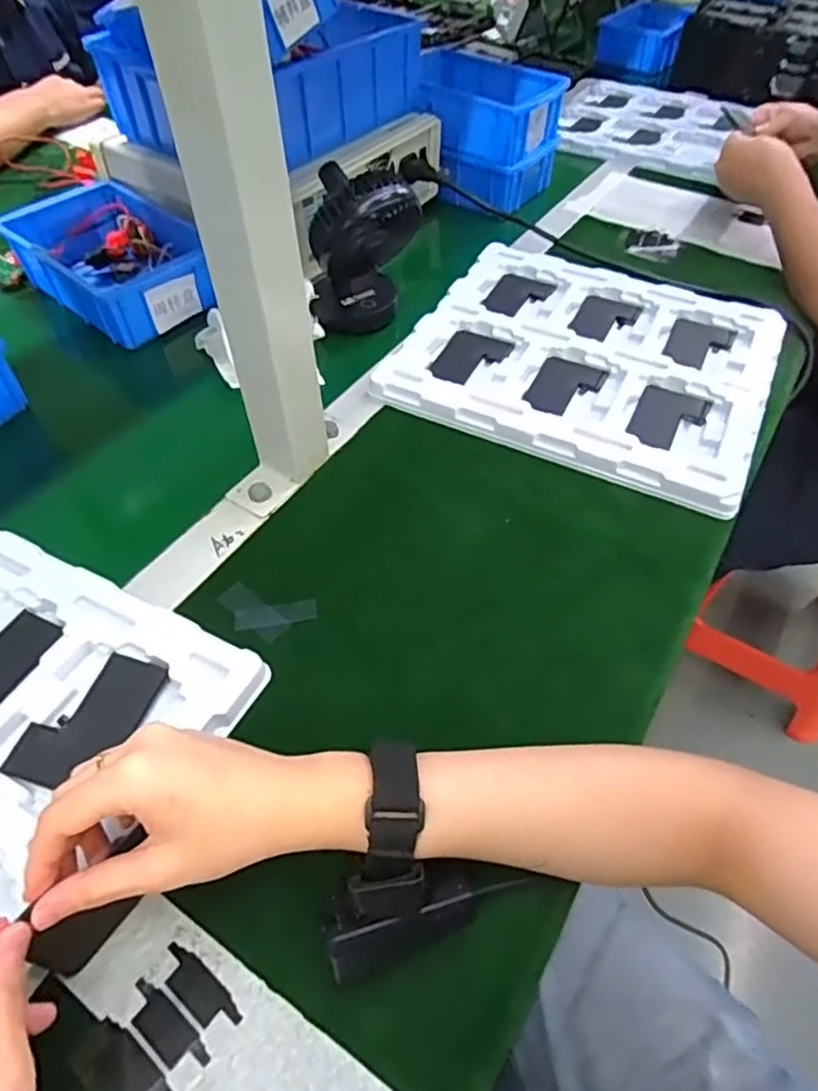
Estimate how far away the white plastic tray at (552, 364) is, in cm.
58.9
